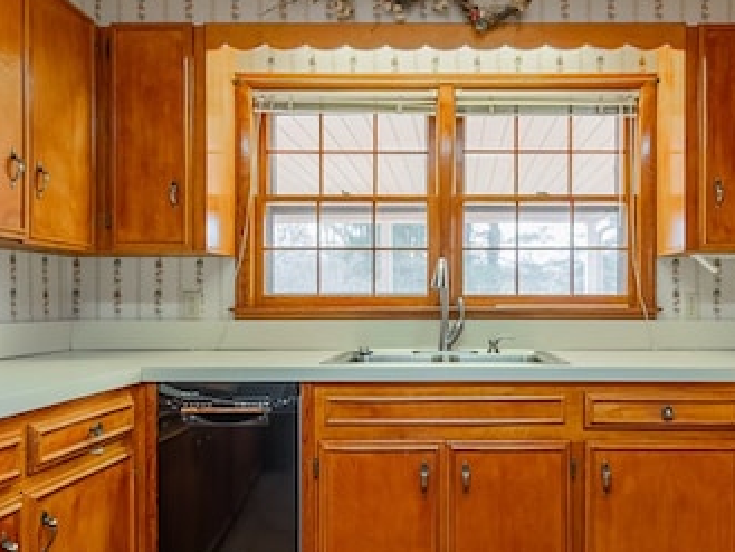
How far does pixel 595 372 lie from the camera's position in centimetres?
221

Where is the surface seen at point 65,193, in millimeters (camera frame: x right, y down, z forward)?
(-983, -268, 2587)

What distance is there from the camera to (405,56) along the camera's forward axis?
9.65ft

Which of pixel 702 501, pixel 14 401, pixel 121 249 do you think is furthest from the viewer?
pixel 121 249

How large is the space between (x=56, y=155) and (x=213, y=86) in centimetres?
63

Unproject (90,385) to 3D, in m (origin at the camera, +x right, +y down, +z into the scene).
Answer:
(-0.73, 0.29, 2.05)

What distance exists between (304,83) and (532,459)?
67.2 inches

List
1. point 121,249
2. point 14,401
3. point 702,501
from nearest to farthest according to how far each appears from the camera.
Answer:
point 14,401 < point 702,501 < point 121,249

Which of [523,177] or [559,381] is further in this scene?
[523,177]

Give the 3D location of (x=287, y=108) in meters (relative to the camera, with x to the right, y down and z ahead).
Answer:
(-0.31, -0.67, 3.08)

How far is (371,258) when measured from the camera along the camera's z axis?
10.1 feet

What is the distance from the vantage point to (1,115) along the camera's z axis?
7.23ft

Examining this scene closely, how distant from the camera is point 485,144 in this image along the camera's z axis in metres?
3.05

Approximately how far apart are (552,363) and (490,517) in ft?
1.82

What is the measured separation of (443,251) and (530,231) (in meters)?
0.38

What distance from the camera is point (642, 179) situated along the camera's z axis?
2912mm

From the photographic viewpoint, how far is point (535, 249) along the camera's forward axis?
3025mm

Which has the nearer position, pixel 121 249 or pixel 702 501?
pixel 702 501

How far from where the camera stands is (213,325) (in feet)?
9.80

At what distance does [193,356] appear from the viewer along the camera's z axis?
8.84ft

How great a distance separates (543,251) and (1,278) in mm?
1995

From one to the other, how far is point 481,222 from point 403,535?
1327 millimetres

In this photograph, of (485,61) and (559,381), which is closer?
(559,381)
